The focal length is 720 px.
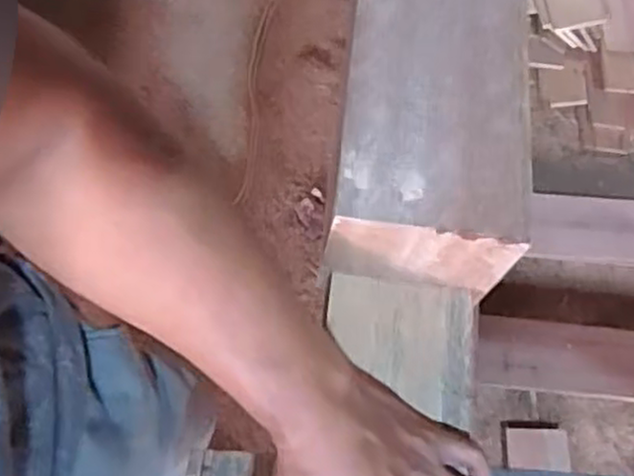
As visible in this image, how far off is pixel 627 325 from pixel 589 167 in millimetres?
343

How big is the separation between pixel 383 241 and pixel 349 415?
11.1 centimetres

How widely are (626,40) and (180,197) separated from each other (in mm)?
1429

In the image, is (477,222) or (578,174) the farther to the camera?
(578,174)

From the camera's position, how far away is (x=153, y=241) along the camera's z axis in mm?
361

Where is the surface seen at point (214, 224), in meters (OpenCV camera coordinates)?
(-0.053, -0.008, 0.385)

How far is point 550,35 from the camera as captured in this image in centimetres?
141.8

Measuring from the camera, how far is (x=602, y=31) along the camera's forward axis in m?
1.480

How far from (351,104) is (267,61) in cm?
118.3

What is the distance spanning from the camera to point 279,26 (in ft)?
5.407

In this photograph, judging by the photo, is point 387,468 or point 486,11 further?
point 486,11

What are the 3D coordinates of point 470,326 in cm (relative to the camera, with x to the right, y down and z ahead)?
(11.5, 6.4, 53.5)

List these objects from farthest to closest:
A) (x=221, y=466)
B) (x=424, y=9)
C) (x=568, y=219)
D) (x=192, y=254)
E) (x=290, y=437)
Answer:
(x=568, y=219), (x=221, y=466), (x=424, y=9), (x=290, y=437), (x=192, y=254)

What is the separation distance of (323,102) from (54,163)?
126.1 cm

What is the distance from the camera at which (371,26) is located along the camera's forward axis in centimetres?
50.0

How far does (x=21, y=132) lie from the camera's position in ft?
1.053

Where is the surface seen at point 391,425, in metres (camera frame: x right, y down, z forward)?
(0.048, 0.117, 0.467)

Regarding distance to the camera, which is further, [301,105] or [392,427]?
[301,105]

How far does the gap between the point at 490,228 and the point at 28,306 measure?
0.297 m

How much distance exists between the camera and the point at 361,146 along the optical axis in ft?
1.517

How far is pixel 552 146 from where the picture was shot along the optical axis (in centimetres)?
153.3

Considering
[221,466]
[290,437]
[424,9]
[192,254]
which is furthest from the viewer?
[221,466]

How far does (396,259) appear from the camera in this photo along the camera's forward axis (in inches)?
20.07
